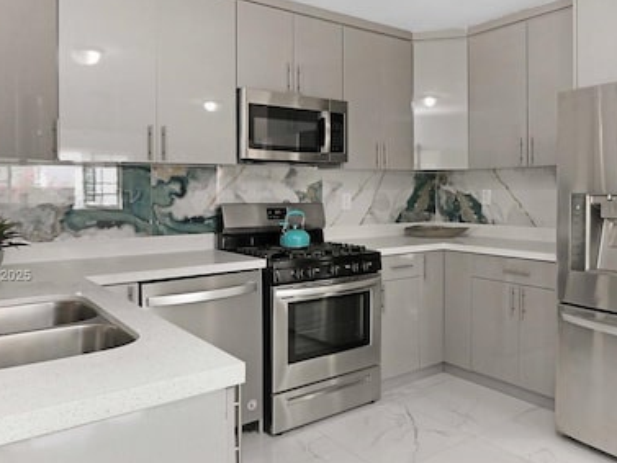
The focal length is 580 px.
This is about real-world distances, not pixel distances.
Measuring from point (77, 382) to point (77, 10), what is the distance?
2.22m

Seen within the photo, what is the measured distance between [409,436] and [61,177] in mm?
2214

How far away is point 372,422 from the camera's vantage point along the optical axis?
308cm

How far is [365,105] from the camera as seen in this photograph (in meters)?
3.81

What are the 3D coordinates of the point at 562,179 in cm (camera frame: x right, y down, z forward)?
(121, -25, 270)

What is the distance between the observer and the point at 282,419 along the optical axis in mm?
2958

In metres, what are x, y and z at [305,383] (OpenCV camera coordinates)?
(-0.01, 0.82, 3.06)

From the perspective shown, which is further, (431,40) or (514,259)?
(431,40)

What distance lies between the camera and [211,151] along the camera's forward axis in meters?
3.15

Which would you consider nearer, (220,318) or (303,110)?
(220,318)

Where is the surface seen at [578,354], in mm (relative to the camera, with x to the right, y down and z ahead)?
(1303, 591, 2670)

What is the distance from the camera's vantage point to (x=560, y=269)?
2.73m

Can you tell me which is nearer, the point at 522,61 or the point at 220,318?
the point at 220,318

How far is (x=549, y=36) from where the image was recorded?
3.43 metres

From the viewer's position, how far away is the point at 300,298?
3025mm

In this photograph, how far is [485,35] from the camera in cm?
382

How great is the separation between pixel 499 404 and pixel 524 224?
4.19 feet

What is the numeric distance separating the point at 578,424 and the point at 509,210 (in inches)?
67.4

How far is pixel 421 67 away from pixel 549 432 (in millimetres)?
2528

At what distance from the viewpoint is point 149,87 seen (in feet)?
9.74

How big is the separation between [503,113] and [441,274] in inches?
43.4

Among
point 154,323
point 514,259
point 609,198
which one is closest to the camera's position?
point 154,323

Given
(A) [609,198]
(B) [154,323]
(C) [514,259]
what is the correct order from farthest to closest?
(C) [514,259] > (A) [609,198] > (B) [154,323]
